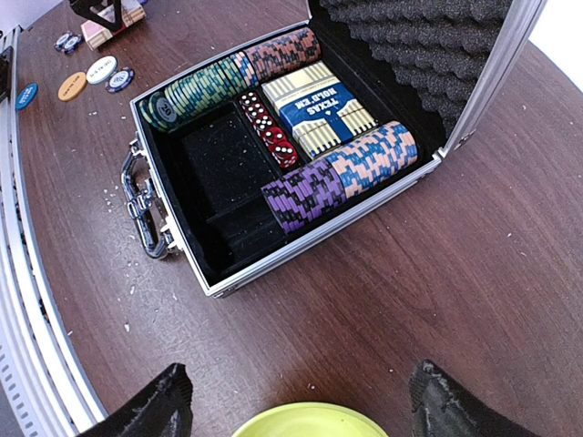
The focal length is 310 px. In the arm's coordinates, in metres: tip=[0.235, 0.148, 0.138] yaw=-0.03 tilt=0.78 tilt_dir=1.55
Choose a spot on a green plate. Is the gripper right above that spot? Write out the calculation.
Green plate: pixel (314, 419)
Going straight down, the gripper lands at: (302, 353)
Gap right in the picture ≈ 0.009 m
Gap up in the picture ≈ -0.051 m
Picture right, in the arm's axes = (cos(yaw), sin(yaw)) = (cos(-0.03), sin(-0.03)) = (1.000, -0.030)
Picture up, in the arm's axes = (-sin(yaw), cos(yaw)) = (0.030, 1.000)
Move = gap right × picture right + gap up × picture up = 0.009 × (1.000, -0.030) + (-0.051) × (0.030, 1.000) = (0.007, -0.051) m
Goal = tip + move = (0.235, 0.148) + (0.007, -0.051) = (0.242, 0.097) m
Length of the move = √(0.007² + (-0.051)²) = 0.051 m
Lined up (within 0.02 m)? 0.051 ≥ 0.02, so no
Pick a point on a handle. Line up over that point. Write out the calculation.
Handle: pixel (140, 199)
Going straight down, the gripper lands at: (302, 353)
Gap right in the picture ≈ -0.134 m
Gap up in the picture ≈ 0.118 m
Picture right, in the arm's axes = (cos(yaw), sin(yaw)) = (cos(-0.03), sin(-0.03)) = (1.000, -0.030)
Picture up, in the arm's axes = (-sin(yaw), cos(yaw)) = (0.030, 1.000)
Move = gap right × picture right + gap up × picture up = -0.134 × (1.000, -0.030) + 0.118 × (0.030, 1.000) = (-0.130, 0.122) m
Goal = tip + move = (0.235, 0.148) + (-0.130, 0.122) = (0.105, 0.270) m
Length of the move = √((-0.130)² + 0.122²) = 0.178 m
Lined up to begin with (within 0.02 m)? 0.178 ≥ 0.02, so no
